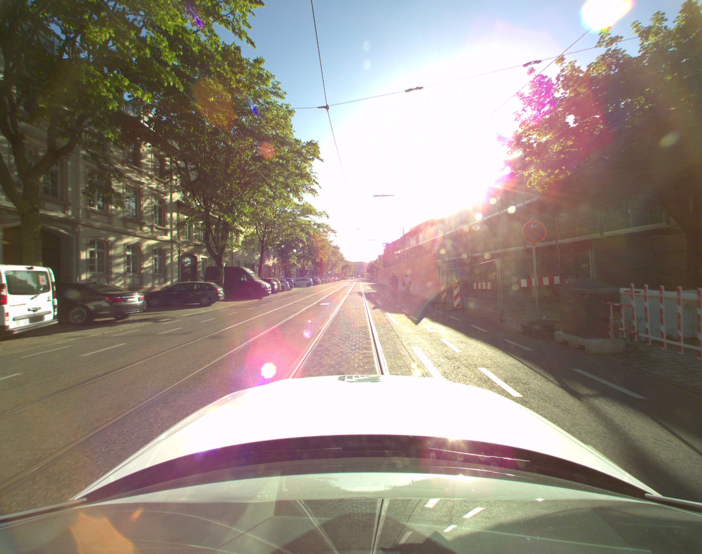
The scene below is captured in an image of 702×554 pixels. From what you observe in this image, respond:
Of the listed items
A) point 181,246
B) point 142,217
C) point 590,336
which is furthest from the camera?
point 181,246

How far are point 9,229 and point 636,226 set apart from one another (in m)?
27.9

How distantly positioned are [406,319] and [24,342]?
414 inches

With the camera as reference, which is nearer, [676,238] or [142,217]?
[676,238]

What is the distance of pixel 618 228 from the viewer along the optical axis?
12.7m

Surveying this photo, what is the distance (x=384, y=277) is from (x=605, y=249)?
3936 cm

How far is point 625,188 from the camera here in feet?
30.2

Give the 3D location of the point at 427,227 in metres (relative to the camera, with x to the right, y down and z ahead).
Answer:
(10.42, -6.92, 38.35)

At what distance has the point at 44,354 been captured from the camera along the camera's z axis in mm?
5642

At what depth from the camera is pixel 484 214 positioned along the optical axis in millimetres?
21902

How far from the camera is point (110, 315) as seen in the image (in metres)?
9.13

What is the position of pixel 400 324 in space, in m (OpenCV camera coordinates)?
(1.41, 1.53, 8.28)

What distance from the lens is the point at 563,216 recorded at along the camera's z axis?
1564 cm

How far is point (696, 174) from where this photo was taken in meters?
6.22

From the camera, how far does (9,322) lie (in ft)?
19.9

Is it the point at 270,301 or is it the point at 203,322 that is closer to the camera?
the point at 203,322

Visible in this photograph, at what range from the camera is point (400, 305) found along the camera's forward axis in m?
14.0

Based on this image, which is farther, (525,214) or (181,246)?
(181,246)

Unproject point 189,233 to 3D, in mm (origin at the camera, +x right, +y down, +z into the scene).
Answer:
(-14646, -3636, 23107)

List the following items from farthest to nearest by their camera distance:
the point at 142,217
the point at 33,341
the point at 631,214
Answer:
the point at 142,217, the point at 631,214, the point at 33,341

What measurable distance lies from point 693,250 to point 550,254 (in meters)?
8.80

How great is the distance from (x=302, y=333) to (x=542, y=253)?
1734 cm

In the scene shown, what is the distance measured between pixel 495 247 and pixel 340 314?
1741 centimetres
